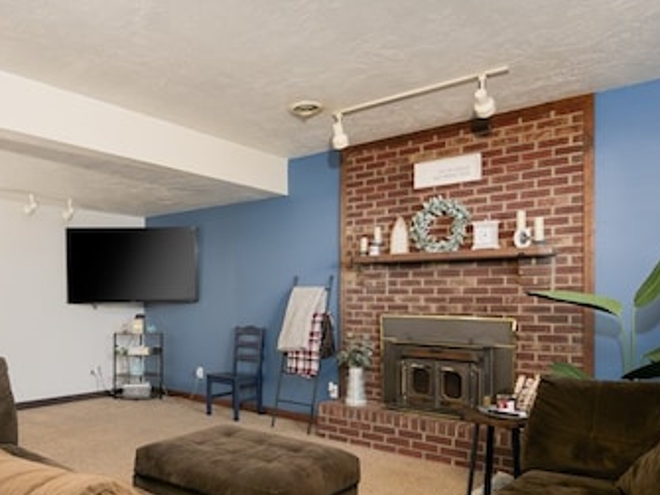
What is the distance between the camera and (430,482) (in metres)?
3.43

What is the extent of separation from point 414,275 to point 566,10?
2.15 m

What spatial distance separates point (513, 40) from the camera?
2.92m

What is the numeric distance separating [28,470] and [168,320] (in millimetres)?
5454

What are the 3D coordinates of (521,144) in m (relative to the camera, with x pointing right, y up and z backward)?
(1.24, 0.68, -4.00)

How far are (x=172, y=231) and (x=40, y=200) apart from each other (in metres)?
1.46

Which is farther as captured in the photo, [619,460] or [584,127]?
[584,127]

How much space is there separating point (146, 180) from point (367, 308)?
2168mm

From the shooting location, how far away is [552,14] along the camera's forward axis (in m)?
2.69

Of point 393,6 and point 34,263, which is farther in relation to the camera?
point 34,263

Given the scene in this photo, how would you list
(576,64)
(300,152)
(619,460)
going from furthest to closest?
1. (300,152)
2. (576,64)
3. (619,460)

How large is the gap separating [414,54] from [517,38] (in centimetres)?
47

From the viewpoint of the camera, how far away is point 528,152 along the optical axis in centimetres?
397

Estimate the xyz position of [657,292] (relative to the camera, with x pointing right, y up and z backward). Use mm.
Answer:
(1604, -244, -3066)

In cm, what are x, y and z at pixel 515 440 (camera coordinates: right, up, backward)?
(91, -100, -292)

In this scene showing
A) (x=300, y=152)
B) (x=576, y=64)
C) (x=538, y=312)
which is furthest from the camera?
(x=300, y=152)

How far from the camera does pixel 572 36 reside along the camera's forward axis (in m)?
2.93

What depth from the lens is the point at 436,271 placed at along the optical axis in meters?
4.27

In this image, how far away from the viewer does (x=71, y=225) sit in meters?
5.79

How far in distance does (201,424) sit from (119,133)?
2715mm

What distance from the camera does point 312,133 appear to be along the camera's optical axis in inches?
168

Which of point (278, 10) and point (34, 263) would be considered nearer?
point (278, 10)

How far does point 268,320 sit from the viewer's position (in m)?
5.27
